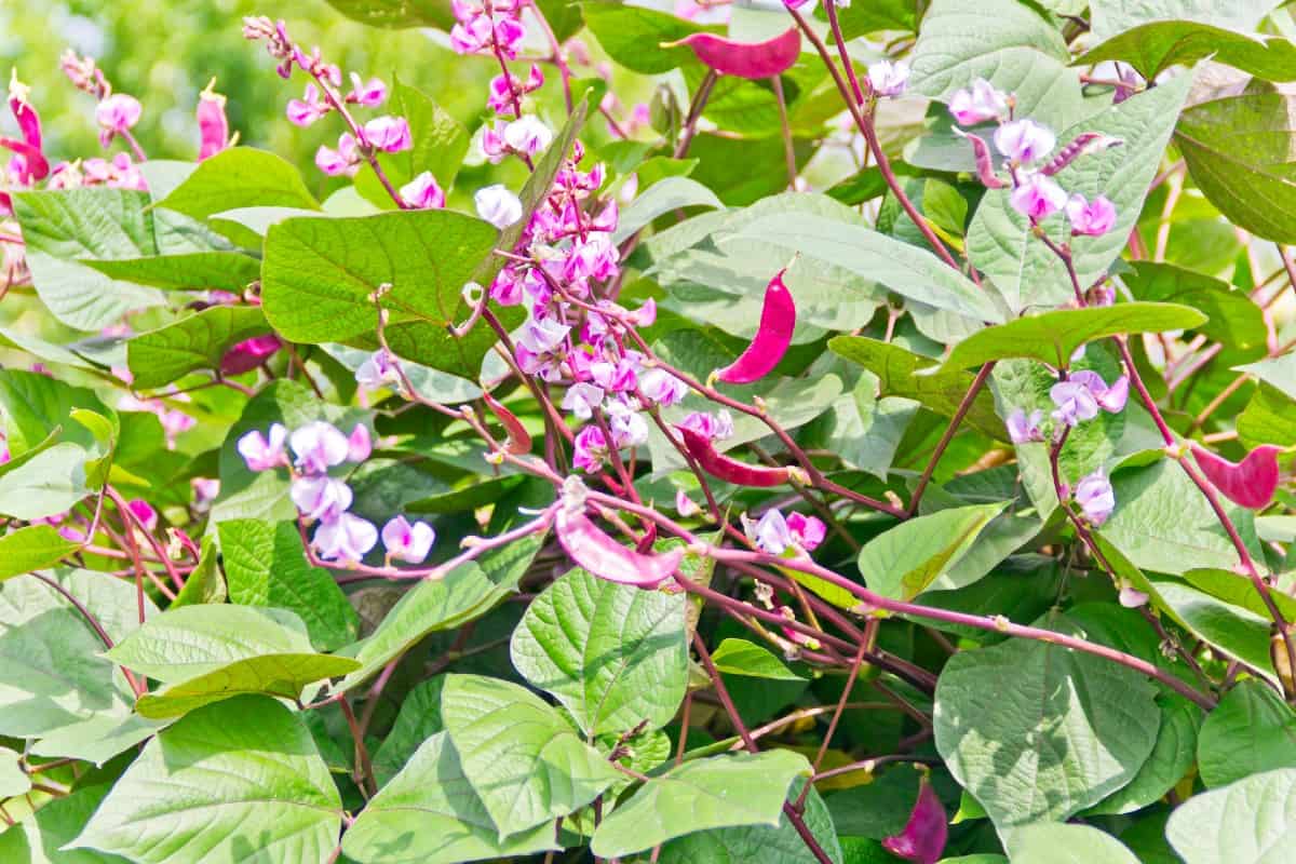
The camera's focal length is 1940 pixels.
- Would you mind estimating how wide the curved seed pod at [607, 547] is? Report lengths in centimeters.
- 2.0 cm
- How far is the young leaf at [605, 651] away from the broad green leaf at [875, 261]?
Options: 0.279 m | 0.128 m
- 0.279 m
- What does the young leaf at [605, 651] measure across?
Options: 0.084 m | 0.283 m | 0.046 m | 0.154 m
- 0.084 m
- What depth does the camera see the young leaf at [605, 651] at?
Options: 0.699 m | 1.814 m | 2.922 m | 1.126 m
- 1.126 m
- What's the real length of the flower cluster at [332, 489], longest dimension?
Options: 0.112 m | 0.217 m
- 0.112 m
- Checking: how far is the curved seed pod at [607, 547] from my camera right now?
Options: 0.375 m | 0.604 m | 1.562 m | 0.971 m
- 0.971 m
